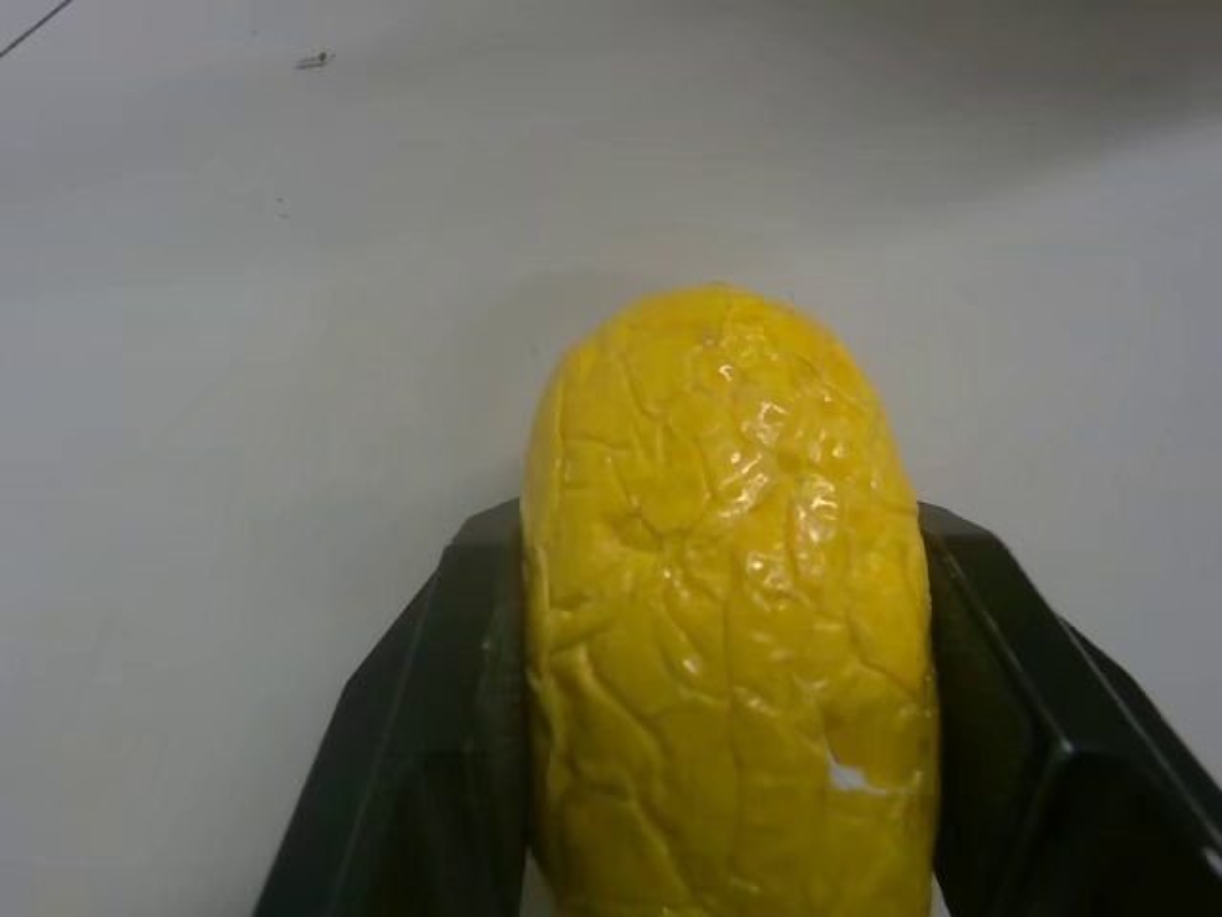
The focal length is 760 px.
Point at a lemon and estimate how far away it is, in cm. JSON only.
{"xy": [732, 669], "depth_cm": 6.2}
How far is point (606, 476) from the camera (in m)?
0.071
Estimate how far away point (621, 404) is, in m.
0.074
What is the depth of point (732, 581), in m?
0.065
